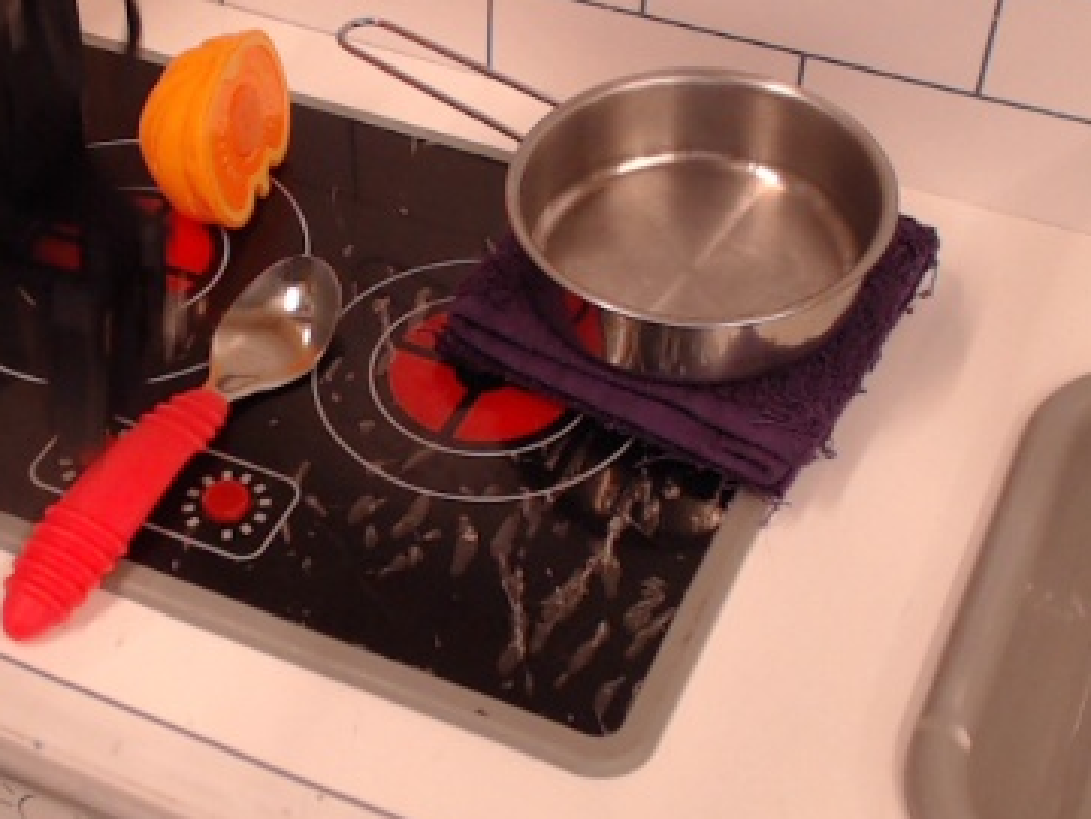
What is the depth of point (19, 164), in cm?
38.2
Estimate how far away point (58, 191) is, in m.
0.378
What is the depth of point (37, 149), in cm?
38.8
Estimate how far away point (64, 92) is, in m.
0.392
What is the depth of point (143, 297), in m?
0.382
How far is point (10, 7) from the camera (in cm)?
35.1
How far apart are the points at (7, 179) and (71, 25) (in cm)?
3.6
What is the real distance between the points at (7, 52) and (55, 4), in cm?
1.9
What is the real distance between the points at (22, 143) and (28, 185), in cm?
0.9
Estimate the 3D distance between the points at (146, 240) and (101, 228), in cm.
1.0
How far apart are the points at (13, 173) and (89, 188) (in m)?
0.017
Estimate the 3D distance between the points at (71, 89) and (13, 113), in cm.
2.3
